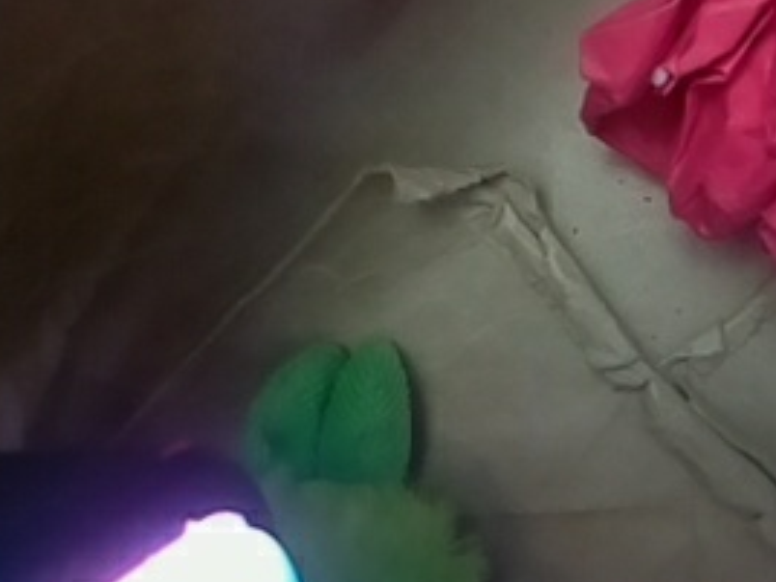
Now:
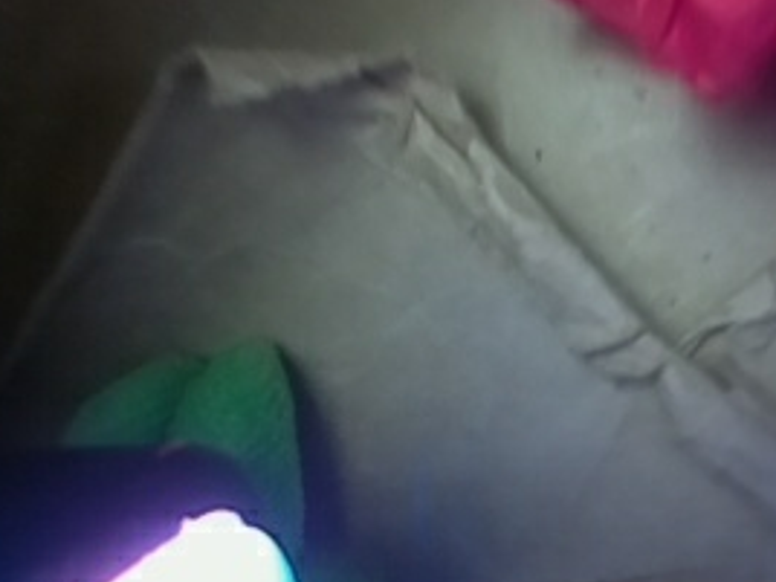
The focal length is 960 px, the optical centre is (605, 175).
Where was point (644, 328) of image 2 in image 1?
[639, 357]
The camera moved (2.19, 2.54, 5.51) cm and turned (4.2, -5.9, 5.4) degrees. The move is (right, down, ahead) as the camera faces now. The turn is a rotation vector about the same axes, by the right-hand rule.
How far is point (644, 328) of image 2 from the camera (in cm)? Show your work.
Same point in image 1: (639, 357)
Lens distortion: small
Without the rotation = (639, 357) rotated by (-4.2, 5.9, -5.4) degrees = (761, 424)
Shift in x = 761 - 644 = 117 px
Pixels from centre = 761 - 605 = 156 px
Depth = (focal length * move right - pixels from centre * move ahead) / shift = (960 * 2.19 - 156 * 5.51) / 117 = (2102.4 - 859.56) / 117 = 1242.84 / 117 = 10.6 cm
